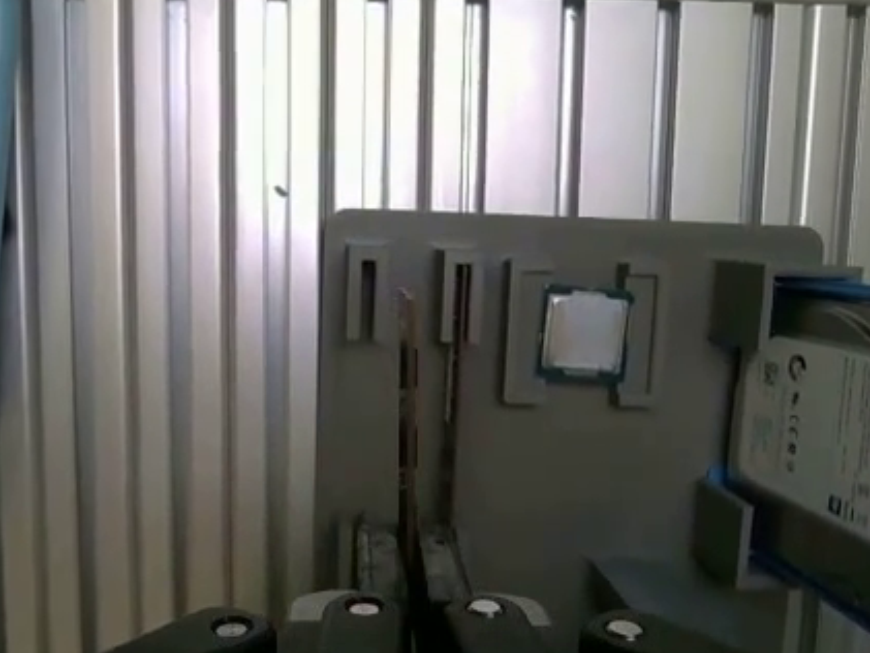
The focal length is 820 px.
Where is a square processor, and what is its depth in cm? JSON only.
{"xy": [589, 333], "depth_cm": 32.1}
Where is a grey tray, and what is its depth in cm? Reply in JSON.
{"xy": [563, 492], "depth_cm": 34.0}
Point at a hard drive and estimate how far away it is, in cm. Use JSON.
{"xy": [854, 439], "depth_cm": 26.3}
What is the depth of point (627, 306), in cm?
32.1
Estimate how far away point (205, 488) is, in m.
0.343
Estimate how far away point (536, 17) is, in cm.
32.6
